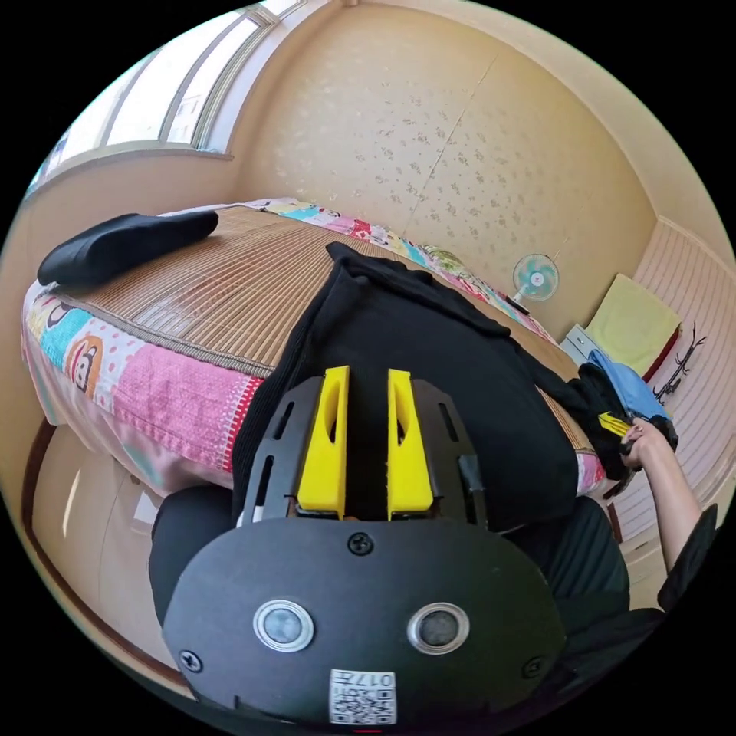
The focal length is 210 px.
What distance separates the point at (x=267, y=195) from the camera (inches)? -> Depth: 49.9 inches.
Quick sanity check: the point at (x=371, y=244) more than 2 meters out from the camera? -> no
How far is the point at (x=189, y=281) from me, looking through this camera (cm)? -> Looks like 23.4 centimeters.
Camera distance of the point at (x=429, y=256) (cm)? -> It's 131.6 centimeters away.
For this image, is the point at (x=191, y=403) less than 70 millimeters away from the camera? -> no
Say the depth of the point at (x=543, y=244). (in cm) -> Approximately 132.0 centimeters.
